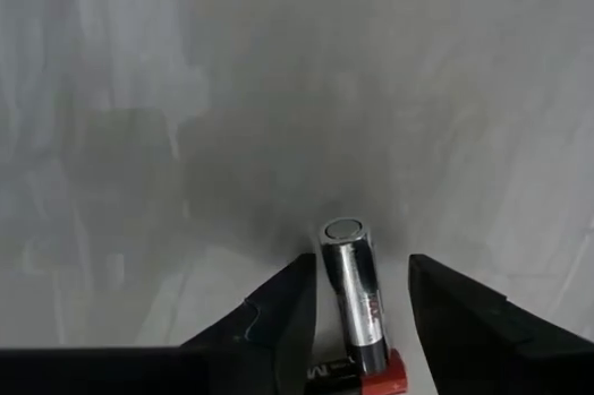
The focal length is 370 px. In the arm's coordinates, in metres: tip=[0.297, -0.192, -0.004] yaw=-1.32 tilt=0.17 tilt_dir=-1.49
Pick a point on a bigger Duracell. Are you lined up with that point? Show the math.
Bigger Duracell: at (347, 250)
Going straight down, the gripper lands at: (361, 268)
Error right in the picture ≈ -0.006 m
Error up in the picture ≈ 0.011 m
Picture right, in the arm's axes = (cos(yaw), sin(yaw)) = (cos(-1.32), sin(-1.32)) = (0.248, -0.969)
Picture up, in the arm's axes = (-sin(yaw), cos(yaw)) = (0.969, 0.248)
Move = error right × picture right + error up × picture up = -0.006 × (0.248, -0.969) + 0.011 × (0.969, 0.248) = (0.009, 0.009) m
New position = tip + move = (0.297, -0.192) + (0.009, 0.009) = (0.306, -0.183) m
Distance to move = √(0.009² + 0.009²) = 0.013 m
Lined up (within 0.02 m)? 0.013 < 0.02, so yes
